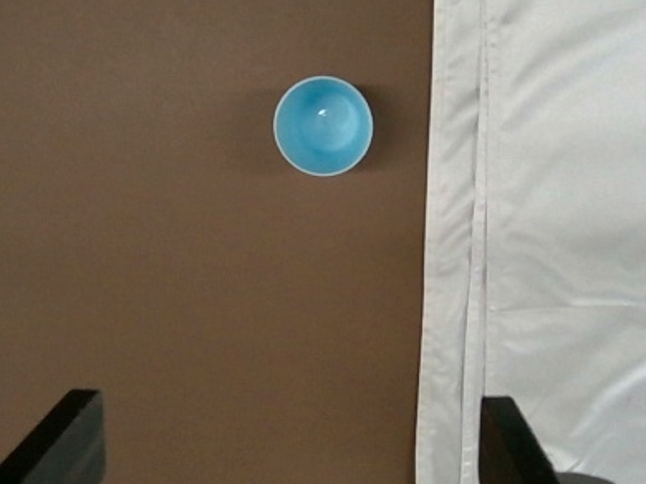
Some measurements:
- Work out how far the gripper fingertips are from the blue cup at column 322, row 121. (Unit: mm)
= 427
